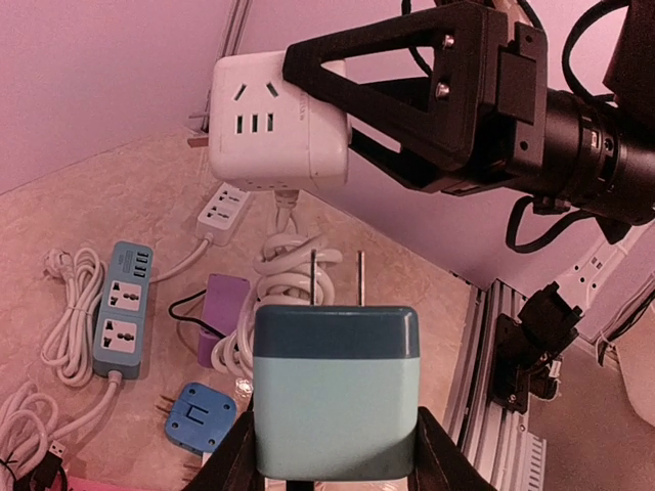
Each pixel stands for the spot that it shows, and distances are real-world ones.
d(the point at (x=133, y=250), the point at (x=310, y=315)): 14.7 inches
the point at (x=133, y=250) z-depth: 15.0 inches
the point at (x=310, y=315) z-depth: 3.2 inches
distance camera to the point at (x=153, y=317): 14.6 inches
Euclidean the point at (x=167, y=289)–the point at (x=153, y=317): 1.8 inches
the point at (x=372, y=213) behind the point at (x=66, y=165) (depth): 9.6 inches
